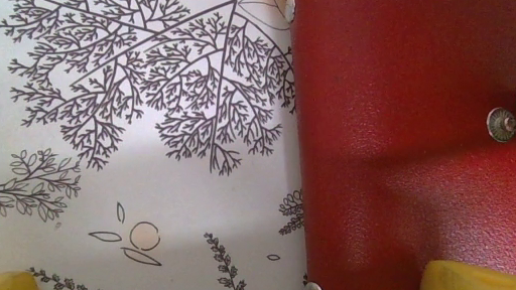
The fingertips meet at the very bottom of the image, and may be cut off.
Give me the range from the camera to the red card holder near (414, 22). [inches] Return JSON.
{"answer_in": 4}
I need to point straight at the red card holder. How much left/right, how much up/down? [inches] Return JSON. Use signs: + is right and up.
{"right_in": 2, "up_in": 2}
